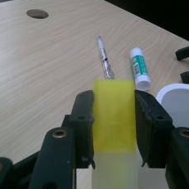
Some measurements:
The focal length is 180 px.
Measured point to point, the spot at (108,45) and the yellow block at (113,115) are 313 mm apart.
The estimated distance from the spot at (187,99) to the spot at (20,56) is 263 mm.
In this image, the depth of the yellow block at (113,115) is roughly 96 mm.
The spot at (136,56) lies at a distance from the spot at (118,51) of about 57 mm.
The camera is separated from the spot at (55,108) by 247 mm.
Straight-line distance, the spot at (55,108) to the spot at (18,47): 150 mm.
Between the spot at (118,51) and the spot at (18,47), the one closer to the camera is the spot at (18,47).
